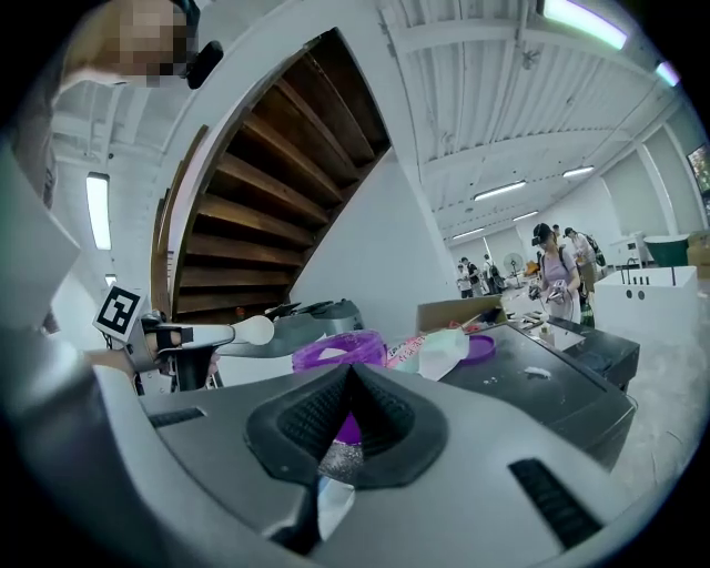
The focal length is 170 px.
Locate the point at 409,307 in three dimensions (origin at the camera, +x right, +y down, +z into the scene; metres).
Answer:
(0.510, 0.251, 1.532)

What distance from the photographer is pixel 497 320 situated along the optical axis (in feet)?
2.700

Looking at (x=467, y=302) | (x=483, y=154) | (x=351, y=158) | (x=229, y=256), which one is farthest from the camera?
(x=483, y=154)

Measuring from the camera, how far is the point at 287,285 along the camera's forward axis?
6.387 feet

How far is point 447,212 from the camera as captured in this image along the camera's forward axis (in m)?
3.491

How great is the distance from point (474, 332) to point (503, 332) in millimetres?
105

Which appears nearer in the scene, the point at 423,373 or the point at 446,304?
the point at 423,373

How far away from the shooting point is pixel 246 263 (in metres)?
1.367

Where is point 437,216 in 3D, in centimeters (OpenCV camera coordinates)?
(198.3, -157.3, 368.8)

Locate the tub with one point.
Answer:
(340, 352)

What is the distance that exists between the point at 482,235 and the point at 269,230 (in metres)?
5.020

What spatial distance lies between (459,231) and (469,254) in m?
0.769

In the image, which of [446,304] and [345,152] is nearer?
[446,304]

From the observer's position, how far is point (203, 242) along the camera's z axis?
90.6 cm

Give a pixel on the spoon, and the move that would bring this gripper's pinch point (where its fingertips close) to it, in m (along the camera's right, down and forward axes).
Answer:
(255, 331), offset (-0.151, 0.025, 0.128)

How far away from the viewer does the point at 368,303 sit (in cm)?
165.2

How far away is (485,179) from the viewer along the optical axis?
242.5cm

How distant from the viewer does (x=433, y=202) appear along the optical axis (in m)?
3.113

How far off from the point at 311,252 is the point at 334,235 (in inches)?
12.96
